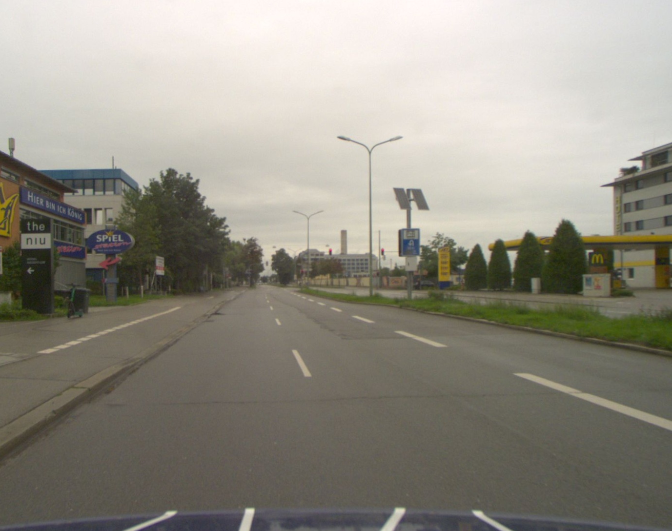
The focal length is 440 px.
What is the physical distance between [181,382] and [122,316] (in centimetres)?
1250

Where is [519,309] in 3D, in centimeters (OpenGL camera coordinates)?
(568, -148, -1593)

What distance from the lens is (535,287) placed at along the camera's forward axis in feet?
142

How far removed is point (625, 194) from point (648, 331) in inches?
2745

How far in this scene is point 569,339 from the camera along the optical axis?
37.3 feet

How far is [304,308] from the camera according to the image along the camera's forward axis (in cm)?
2532

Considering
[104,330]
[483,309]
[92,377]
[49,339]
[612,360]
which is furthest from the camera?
[483,309]

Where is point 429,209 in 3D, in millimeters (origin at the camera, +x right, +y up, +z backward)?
(4562, 2946, -25374)

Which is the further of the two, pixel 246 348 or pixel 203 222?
pixel 203 222

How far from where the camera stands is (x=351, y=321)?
17.3 meters

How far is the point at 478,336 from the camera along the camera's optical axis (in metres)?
13.0

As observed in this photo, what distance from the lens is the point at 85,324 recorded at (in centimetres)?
1379

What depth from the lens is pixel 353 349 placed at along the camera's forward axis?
10.7 meters

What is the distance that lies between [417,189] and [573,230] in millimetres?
21500

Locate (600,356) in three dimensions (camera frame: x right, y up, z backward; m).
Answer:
(4.89, -1.79, -9.66)

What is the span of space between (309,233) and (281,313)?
3709cm

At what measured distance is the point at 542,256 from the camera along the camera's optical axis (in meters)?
46.2

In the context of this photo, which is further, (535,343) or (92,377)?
(535,343)

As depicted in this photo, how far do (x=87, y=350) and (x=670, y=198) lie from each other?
73805 millimetres

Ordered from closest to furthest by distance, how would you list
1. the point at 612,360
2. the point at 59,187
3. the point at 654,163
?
the point at 612,360 → the point at 59,187 → the point at 654,163

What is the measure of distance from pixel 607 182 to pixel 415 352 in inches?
2926

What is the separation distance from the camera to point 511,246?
5378 centimetres

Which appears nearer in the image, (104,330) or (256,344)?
(256,344)
